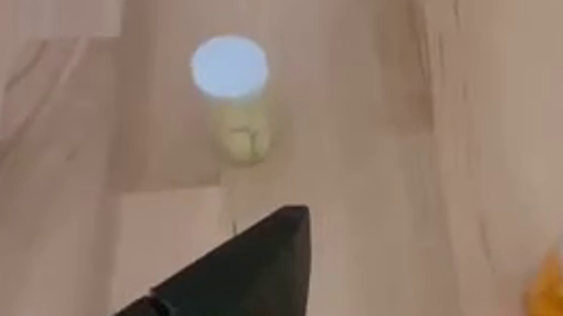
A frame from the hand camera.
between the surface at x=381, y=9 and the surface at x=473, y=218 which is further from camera surface at x=381, y=9
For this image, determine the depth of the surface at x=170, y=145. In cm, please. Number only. 31.1
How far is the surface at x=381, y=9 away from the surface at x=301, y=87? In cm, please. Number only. 5.8
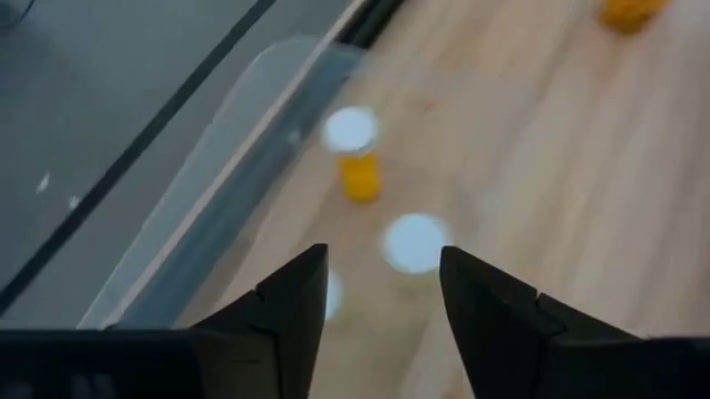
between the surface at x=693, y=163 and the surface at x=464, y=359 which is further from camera surface at x=693, y=163
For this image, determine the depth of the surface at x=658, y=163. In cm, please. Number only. 21.2
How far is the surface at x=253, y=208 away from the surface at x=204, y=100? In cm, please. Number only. 81.9
